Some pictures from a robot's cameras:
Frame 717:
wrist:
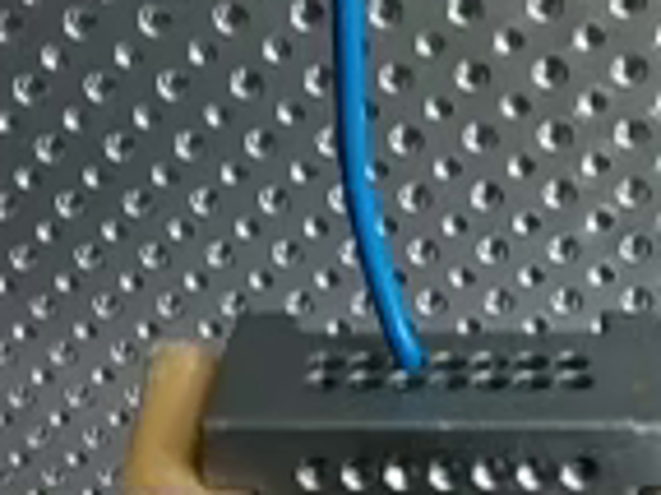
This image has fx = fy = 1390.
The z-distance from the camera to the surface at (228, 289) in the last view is 412 mm.
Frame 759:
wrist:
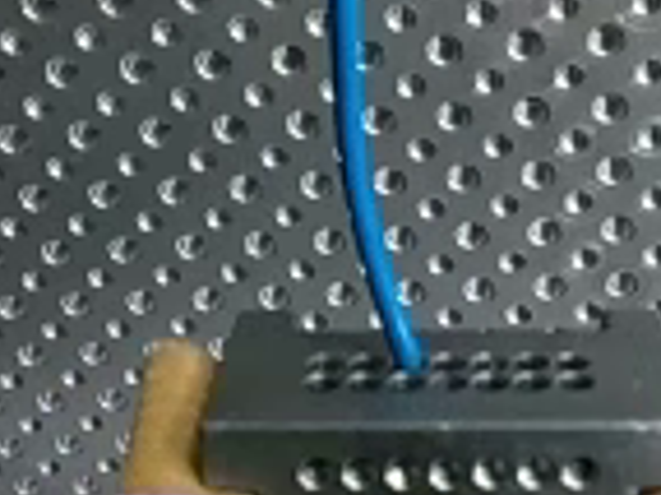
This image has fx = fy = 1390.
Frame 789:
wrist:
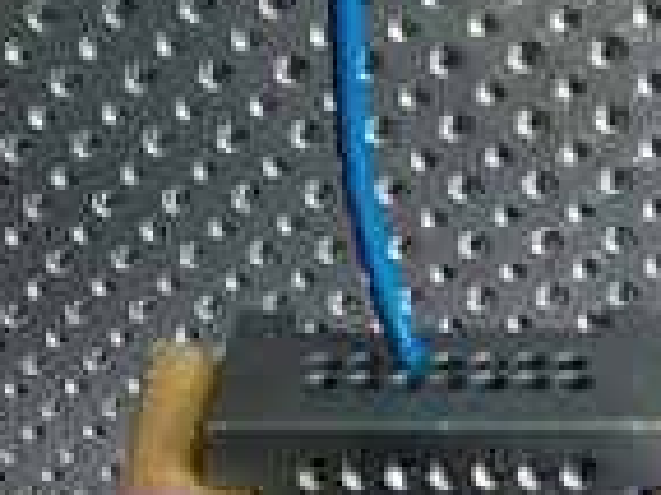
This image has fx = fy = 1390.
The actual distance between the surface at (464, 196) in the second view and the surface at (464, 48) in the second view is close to 45 mm.
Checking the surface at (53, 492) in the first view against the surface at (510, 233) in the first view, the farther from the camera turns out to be the surface at (53, 492) in the first view.
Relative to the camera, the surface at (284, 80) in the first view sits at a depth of 364 mm.
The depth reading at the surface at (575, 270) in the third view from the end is 387 mm.
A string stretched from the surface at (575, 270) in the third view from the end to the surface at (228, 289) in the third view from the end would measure 102 mm.
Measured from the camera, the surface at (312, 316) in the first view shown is 416 mm away.
